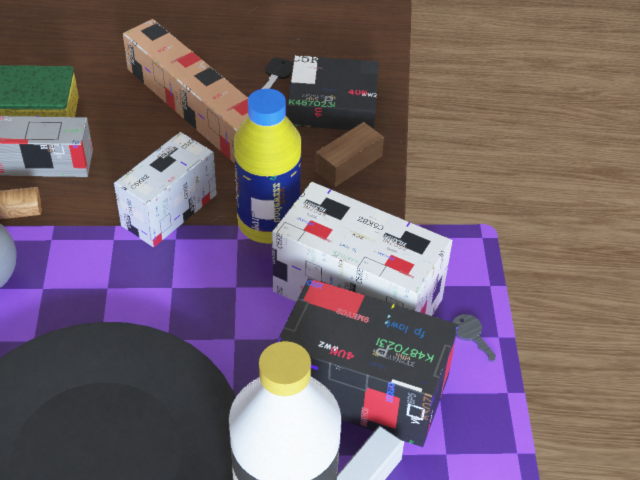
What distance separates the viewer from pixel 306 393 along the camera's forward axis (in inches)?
25.84

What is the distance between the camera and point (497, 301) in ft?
3.054

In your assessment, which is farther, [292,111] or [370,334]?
[292,111]

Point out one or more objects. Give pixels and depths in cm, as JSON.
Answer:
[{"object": "box", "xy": [166, 189], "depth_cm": 93.1}]

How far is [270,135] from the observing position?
885 millimetres

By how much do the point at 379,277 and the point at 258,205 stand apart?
5.60 inches

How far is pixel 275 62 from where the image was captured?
3.687 feet

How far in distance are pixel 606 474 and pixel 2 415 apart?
1169 millimetres

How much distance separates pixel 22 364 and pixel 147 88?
34.8 cm

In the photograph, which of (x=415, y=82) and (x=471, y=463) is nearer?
(x=471, y=463)

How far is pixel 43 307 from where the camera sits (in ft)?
3.006

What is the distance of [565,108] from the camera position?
7.573 ft

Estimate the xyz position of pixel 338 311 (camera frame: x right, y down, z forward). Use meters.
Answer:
(0.014, 0.054, 0.831)

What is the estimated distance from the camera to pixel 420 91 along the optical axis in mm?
2333

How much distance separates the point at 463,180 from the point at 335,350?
4.585ft

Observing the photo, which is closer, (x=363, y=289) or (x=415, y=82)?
(x=363, y=289)

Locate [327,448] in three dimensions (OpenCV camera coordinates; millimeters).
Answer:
(5, 127, 674)

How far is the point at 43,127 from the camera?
99.7 centimetres
